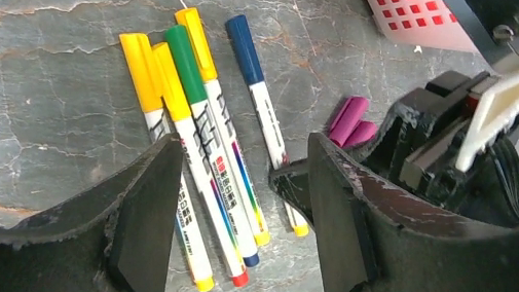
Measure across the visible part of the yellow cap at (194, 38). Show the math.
Real span ≈ 4.0 cm
Edges: (185, 9), (208, 81)
Span in the image = √((208 − 185)² + (81 − 9)²) = 76 px
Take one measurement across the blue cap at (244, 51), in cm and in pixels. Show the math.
Real span ≈ 4.1 cm
Edges: (234, 17), (254, 83)
Span in the image = √((254 − 234)² + (83 − 17)²) = 69 px
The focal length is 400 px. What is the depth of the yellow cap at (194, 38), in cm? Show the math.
Distance = focal length × real span / span in the image = 400 × 4.0 / 76 = 21.1 cm
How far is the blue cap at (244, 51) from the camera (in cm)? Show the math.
Distance = focal length × real span / span in the image = 400 × 4.1 / 69 = 23.8 cm
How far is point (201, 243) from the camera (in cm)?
21.1
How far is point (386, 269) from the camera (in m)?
0.066
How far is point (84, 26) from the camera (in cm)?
19.6
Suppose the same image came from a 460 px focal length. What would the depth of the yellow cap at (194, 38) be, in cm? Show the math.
Distance = focal length × real span / span in the image = 460 × 4.0 / 76 = 24.2 cm
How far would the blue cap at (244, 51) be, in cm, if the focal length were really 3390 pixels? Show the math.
Distance = focal length × real span / span in the image = 3390 × 4.1 / 69 = 201.4 cm
